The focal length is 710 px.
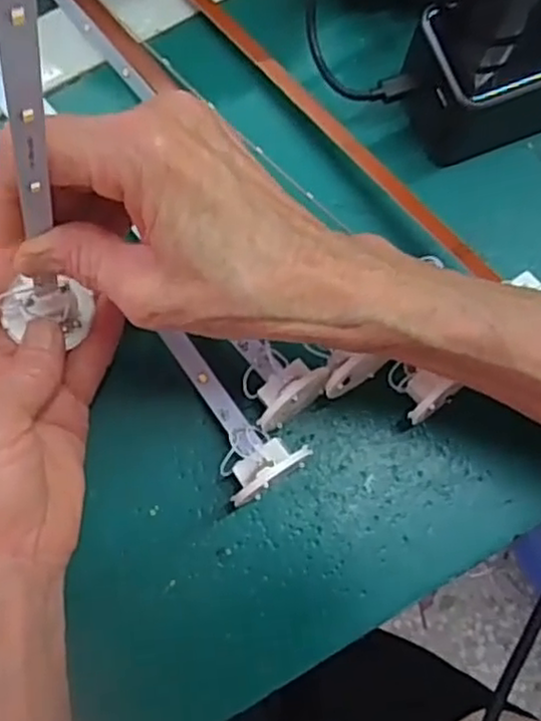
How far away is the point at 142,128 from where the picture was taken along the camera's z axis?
0.687 feet

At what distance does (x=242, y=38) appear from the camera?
36.7cm

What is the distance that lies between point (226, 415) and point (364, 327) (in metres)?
0.09

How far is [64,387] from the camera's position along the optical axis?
299 mm

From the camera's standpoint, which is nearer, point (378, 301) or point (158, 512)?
point (378, 301)

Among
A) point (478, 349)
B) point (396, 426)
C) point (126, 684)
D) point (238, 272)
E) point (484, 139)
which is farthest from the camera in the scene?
point (484, 139)

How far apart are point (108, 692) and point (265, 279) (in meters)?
0.19

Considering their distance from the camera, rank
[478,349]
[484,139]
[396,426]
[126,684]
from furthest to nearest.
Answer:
[484,139], [396,426], [126,684], [478,349]

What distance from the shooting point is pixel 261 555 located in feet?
1.01

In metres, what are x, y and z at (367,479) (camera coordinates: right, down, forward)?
(0.043, 0.054, 0.319)

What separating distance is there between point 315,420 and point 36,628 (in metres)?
0.15

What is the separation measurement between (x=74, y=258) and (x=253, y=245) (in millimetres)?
65

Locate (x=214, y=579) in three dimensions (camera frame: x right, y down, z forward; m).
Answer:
(-0.025, 0.096, 0.305)

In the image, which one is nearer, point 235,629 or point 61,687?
point 61,687

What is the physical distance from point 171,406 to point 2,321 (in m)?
0.08

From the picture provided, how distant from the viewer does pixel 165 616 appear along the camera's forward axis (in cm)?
29.9

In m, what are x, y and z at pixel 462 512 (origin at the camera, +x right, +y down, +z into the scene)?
(0.085, 0.068, 0.319)

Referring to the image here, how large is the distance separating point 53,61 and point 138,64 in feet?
0.15

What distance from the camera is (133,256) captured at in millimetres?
231

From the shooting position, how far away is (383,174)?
1.118 ft

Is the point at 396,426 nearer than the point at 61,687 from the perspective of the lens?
No

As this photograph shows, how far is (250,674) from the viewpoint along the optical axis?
29.3cm

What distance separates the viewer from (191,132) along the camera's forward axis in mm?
219
